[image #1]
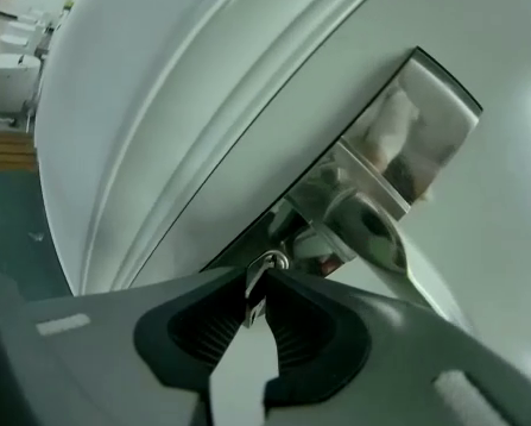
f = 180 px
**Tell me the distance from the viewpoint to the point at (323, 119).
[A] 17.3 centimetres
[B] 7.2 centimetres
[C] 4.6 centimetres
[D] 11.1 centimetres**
[D]

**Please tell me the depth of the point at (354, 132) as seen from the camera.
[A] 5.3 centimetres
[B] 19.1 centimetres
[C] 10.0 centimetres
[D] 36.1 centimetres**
[C]

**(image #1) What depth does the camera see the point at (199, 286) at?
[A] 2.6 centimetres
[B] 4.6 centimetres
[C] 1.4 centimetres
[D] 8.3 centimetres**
[D]

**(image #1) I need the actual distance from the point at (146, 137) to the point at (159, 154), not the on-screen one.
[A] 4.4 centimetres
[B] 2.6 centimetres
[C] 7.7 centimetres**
[B]

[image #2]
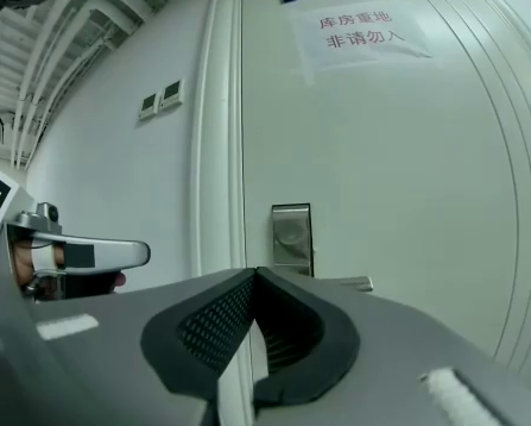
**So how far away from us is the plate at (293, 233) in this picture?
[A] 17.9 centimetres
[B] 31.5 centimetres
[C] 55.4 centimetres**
[B]

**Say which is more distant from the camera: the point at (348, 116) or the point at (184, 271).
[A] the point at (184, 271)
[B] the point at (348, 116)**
[A]

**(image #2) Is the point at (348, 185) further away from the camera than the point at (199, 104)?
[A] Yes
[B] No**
[B]

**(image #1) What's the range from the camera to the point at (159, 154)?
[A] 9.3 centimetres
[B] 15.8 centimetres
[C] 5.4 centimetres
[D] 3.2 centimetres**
[B]

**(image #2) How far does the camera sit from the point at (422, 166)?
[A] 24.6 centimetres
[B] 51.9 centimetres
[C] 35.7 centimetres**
[A]

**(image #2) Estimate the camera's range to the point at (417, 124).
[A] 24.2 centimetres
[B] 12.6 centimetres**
[A]

